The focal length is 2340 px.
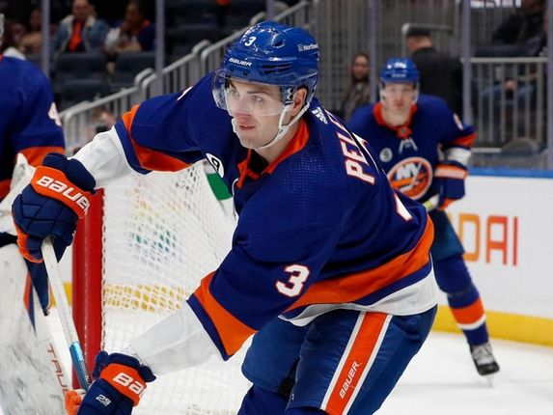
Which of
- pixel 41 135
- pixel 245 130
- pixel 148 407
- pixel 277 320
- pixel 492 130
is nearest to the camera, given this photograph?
pixel 245 130

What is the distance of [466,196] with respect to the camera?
36.0 feet

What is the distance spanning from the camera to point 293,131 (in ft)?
13.5

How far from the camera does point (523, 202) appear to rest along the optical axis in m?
10.7

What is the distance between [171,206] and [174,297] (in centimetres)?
30

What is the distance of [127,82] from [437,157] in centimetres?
458

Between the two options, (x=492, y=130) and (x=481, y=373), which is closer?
(x=481, y=373)

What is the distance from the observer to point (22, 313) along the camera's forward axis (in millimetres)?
5891

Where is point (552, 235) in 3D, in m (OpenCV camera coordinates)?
(1.23, 0.12, 10.43)

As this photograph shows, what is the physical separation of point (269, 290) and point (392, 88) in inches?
194

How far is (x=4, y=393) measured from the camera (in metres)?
5.90

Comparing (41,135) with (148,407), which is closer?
(41,135)

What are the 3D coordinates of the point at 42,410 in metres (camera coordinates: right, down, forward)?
(-0.59, 0.51, 5.89)

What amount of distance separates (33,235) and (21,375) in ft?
4.50

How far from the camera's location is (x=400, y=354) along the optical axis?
4.51 m

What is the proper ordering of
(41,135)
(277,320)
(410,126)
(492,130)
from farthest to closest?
(492,130) → (410,126) → (41,135) → (277,320)

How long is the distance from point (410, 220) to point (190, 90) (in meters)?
0.54

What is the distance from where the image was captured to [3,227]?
5714mm

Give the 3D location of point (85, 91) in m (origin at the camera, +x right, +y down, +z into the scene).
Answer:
(-1.12, -0.68, 13.69)

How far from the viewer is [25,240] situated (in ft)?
15.3

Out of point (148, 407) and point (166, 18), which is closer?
point (148, 407)

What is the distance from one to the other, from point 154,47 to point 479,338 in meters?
4.42

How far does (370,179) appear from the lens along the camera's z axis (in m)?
4.14
